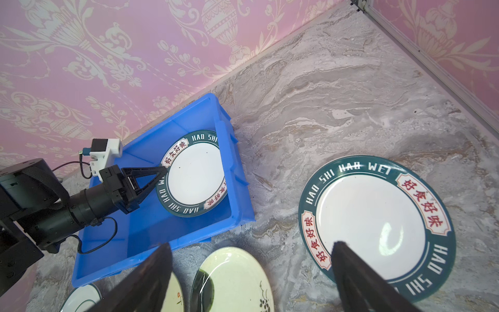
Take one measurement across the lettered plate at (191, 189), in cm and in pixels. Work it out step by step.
Real size: about 17.4 cm
Edges: (182, 137), (196, 215)
Apparent size = sqrt((196 - 182)^2 + (215 - 137)^2) = 79 px
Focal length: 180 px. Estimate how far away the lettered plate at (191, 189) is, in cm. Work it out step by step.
Distance = focal length * real size / apparent size = 180 * 17.4 / 79 = 39.6 cm
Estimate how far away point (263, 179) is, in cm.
34.7
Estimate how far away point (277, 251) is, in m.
0.29
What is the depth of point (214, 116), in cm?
32.4
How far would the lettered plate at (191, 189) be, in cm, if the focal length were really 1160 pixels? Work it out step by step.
Distance = focal length * real size / apparent size = 1160 * 17.4 / 79 = 255.5 cm
